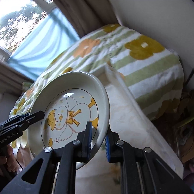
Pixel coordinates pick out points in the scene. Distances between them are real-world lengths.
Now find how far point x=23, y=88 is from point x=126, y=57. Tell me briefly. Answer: It comes to 164.2 centimeters.
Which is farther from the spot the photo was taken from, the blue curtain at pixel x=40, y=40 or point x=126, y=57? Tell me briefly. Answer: The blue curtain at pixel x=40, y=40 is more distant.
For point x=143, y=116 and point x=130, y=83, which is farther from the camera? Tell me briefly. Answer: Point x=130, y=83, by depth.
